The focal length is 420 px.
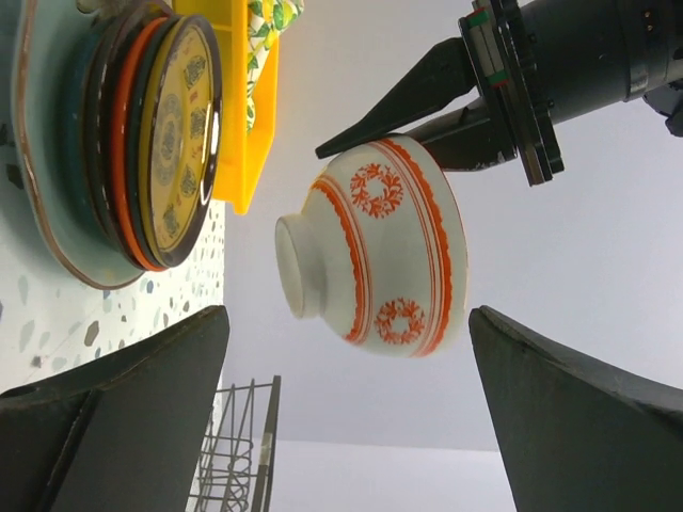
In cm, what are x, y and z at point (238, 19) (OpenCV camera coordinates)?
(-9.1, -19.9, 34.0)

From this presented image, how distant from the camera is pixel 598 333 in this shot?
81.4cm

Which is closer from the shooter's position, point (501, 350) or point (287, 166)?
point (501, 350)

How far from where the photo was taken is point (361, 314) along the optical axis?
0.178m

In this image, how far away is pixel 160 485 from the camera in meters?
0.097

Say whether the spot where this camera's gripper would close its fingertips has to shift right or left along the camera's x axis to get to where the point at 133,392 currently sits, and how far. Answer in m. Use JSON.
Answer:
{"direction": "left", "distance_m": 0.043}

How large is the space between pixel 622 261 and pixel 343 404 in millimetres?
601

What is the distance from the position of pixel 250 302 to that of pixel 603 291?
0.653 metres

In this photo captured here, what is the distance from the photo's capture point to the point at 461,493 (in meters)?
0.853

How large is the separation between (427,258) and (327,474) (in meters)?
0.807

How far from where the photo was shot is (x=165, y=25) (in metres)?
0.205

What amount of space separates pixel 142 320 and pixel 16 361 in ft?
0.521

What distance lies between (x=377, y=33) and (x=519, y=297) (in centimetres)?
50.8

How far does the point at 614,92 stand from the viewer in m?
0.177

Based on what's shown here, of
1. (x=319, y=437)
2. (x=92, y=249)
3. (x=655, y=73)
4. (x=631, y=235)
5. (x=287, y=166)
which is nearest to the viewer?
(x=655, y=73)

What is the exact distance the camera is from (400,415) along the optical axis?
896mm

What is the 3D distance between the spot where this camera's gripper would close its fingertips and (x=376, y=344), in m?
0.042

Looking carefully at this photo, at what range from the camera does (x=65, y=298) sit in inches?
9.40

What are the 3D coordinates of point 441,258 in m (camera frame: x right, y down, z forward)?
(0.036, -0.002, 0.165)

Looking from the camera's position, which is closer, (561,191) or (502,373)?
(502,373)

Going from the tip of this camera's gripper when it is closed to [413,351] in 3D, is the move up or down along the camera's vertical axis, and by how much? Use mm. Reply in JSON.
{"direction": "down", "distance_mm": 21}

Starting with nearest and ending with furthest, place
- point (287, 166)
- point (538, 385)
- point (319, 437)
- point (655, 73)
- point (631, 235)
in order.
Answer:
1. point (538, 385)
2. point (655, 73)
3. point (287, 166)
4. point (631, 235)
5. point (319, 437)

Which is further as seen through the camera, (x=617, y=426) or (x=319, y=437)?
(x=319, y=437)

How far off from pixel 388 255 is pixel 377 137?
5.8 cm

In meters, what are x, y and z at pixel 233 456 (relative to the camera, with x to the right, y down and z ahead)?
(-0.230, 0.381, 0.820)

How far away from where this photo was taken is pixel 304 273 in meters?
0.177

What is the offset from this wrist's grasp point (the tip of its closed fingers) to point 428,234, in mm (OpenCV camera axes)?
(32, -29, 16)
